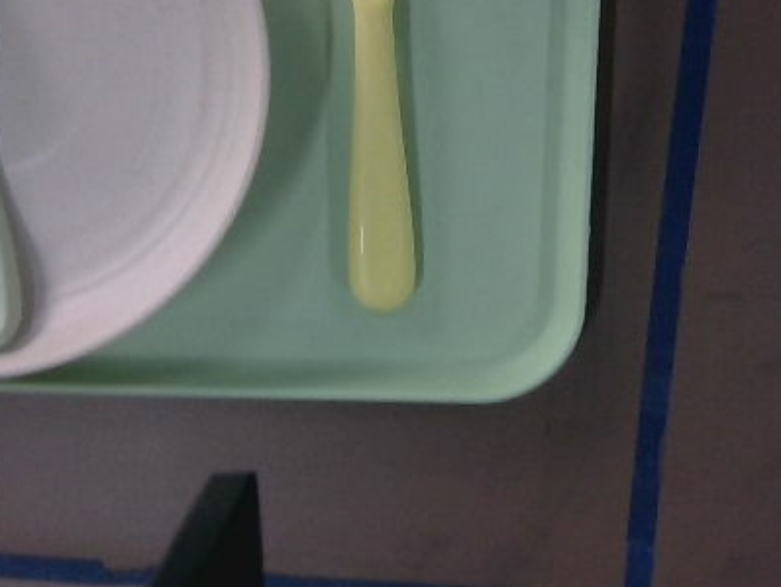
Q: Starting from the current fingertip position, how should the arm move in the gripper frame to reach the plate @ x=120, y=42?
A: 12.4 centimeters left, then 8.2 centimeters up, then 14.1 centimeters forward
